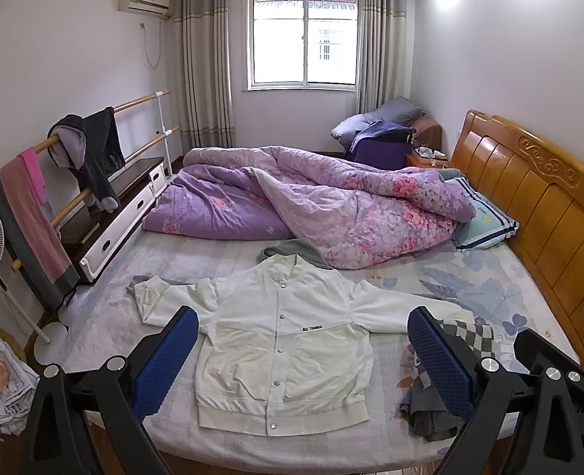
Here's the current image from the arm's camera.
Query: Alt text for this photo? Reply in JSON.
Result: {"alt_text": "A garment laid out flat on a bed in a bedroom, with a bunched-up quilt behind it and black gripper fingers in front"}
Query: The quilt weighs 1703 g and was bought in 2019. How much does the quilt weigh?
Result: The quilt weighs 1703 g.
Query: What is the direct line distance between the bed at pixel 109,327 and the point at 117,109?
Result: 1.84 meters
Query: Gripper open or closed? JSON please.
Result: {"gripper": "open"}
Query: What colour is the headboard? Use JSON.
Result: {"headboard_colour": "brown"}
